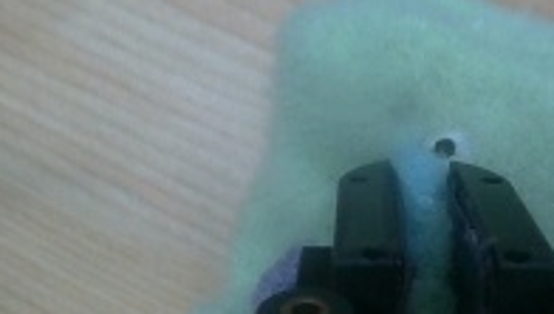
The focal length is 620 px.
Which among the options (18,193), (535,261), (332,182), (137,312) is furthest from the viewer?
(18,193)

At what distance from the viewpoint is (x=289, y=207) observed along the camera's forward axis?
0.099 metres

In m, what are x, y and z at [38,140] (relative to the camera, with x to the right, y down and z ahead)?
(-0.061, -0.004, 0.170)

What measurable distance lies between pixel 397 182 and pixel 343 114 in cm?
1.4

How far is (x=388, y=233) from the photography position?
0.240 feet

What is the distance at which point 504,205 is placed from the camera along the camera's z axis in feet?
0.250

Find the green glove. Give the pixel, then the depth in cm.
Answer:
[467,80], 8.9 cm

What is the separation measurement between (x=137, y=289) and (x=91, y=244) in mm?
17

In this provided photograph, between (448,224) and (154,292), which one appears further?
(154,292)

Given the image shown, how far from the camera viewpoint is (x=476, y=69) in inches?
3.50

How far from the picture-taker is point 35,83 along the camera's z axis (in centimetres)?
18.0

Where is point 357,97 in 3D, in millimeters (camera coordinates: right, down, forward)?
(12, -9, 93)

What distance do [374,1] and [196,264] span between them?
7.7 cm

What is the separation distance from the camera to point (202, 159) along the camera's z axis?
0.525 feet

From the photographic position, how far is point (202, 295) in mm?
142

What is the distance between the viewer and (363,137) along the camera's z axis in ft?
0.306

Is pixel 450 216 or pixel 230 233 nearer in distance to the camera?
pixel 450 216
